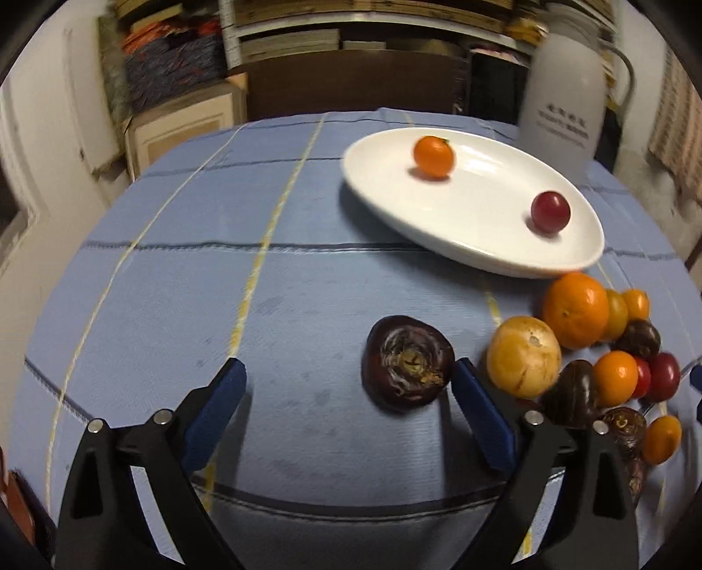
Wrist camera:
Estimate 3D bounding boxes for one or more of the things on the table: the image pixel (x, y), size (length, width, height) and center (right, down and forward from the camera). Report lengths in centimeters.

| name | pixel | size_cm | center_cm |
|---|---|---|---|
| dark brown mushroom | [406, 362] | [4.0, 3.8, 2.5] | [2.4, 4.0, 12.0] |

